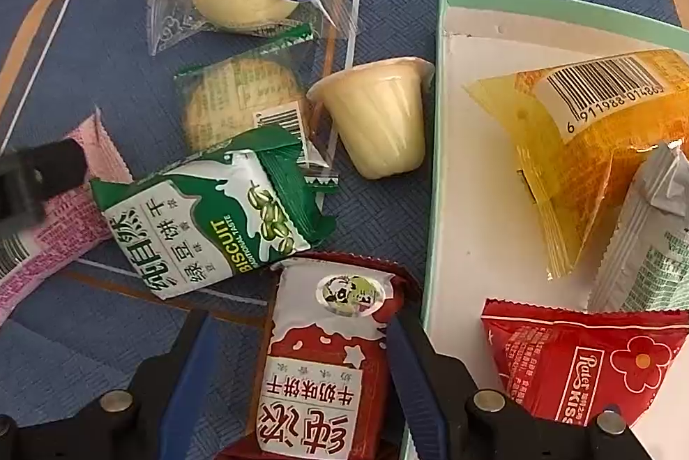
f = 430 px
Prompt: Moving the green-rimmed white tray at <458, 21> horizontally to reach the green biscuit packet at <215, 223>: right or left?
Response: left

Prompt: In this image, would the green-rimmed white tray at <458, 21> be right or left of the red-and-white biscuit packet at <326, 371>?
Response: right

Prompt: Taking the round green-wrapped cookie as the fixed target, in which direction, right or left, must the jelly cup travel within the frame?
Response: left

